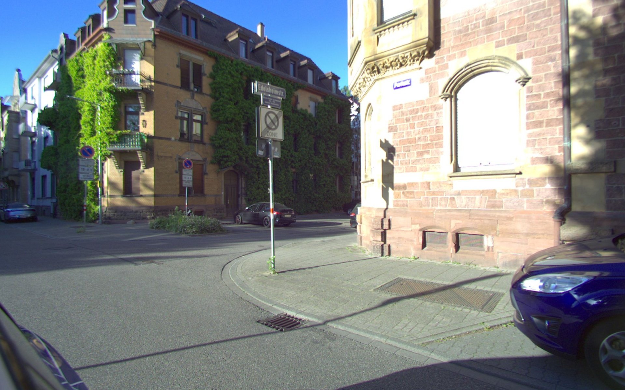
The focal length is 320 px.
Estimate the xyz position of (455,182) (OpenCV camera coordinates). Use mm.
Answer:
(3093, -223, 6771)

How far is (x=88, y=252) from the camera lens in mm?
9697

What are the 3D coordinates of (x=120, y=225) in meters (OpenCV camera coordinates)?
(-11.22, 1.82, 19.44)

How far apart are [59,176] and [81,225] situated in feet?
29.4

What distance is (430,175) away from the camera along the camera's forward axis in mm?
7094

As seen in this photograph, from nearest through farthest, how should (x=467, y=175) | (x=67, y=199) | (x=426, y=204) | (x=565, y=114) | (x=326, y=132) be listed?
(x=565, y=114)
(x=467, y=175)
(x=426, y=204)
(x=67, y=199)
(x=326, y=132)

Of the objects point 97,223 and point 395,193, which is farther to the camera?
point 97,223

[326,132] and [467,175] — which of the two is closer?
[467,175]

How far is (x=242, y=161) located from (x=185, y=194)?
15.9 ft

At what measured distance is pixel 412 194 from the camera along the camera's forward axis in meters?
7.40

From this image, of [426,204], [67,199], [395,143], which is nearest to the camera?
[426,204]

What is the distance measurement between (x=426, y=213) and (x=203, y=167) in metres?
18.2

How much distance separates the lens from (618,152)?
499 centimetres

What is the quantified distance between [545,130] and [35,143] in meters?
43.2

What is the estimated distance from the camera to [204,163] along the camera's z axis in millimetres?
22277

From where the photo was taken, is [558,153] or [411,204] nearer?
[558,153]

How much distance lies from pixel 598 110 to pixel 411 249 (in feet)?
13.1

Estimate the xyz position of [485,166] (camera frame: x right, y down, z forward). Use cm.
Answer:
(364, -55, 665)

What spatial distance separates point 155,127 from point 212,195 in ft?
18.3

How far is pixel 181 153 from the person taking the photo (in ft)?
68.9

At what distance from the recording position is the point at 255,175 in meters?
25.3

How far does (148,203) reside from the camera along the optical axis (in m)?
19.7

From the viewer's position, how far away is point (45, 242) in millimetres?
13049
